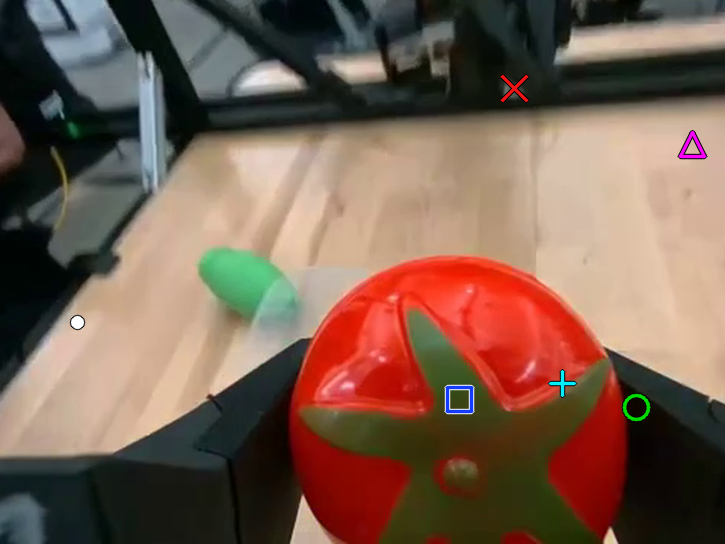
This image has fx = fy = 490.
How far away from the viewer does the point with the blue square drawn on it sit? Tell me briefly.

It's 6.5 centimeters away.

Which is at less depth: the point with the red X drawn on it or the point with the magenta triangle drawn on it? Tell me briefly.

The point with the magenta triangle drawn on it sits closer.

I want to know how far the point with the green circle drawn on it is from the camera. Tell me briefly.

Somewhere near 7.4 centimeters.

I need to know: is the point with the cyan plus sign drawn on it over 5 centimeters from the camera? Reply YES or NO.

YES

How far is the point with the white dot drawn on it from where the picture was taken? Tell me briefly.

45.1 centimeters.

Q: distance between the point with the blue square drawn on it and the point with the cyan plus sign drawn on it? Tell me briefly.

About 1.4 centimeters.

